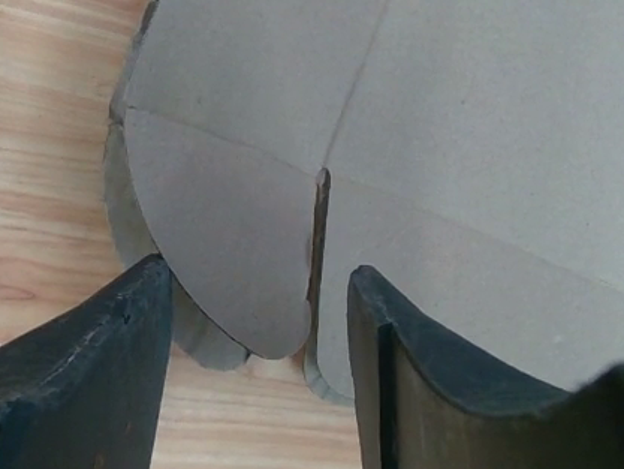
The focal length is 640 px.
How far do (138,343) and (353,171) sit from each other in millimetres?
89

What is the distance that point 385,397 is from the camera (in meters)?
0.079

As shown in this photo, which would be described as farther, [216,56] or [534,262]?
[534,262]

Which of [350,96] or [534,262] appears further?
[534,262]

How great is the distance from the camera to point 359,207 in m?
0.182

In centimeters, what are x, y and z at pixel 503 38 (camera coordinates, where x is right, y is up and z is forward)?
(5.8, 5.9, 19.3)

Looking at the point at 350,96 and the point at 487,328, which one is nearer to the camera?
the point at 350,96

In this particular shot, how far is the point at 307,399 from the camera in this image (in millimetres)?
193

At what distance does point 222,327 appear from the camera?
17.1 centimetres

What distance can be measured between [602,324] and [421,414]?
0.626 ft

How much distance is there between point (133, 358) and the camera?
0.107 metres

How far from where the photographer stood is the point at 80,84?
148 millimetres

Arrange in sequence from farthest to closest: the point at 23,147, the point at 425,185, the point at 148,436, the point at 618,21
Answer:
1. the point at 618,21
2. the point at 425,185
3. the point at 23,147
4. the point at 148,436

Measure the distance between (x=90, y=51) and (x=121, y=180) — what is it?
0.104 feet

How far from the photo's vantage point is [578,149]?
213 mm

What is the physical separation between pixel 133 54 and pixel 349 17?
59 millimetres

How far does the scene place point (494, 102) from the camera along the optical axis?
0.196 metres

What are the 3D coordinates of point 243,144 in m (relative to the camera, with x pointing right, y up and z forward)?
(-0.018, 0.023, 0.164)

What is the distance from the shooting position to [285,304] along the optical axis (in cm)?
17.7

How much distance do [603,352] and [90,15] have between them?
0.201 metres

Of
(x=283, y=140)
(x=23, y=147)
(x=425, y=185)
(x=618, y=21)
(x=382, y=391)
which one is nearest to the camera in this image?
(x=382, y=391)

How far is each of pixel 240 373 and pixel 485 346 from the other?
8.0 centimetres

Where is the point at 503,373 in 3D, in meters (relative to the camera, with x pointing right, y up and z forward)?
(0.024, -0.018, 0.084)
